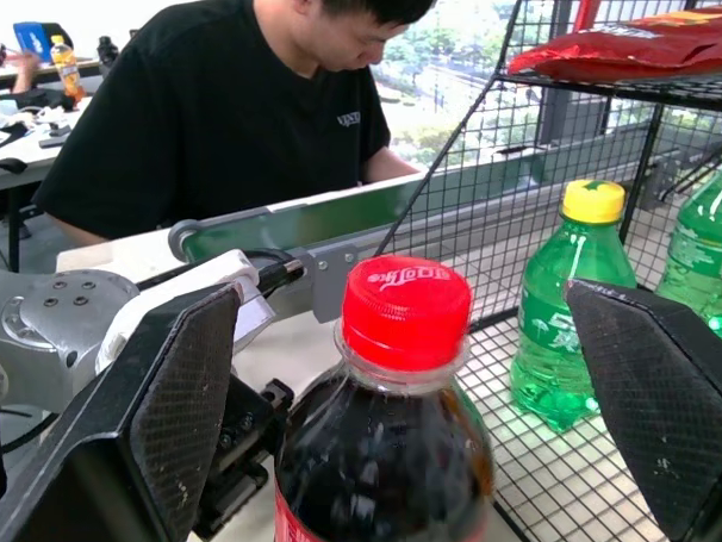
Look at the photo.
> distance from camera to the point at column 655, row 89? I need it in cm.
It's roughly 21.1 cm from the lens.
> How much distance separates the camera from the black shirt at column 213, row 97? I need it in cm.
That's 64.6 cm.
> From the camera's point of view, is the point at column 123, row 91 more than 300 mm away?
yes
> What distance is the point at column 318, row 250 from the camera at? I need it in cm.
It's about 38.1 cm away.
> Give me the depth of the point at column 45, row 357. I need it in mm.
Looks like 194 mm.
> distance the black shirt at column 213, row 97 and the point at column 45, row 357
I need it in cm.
Straight line: 53.5 cm.
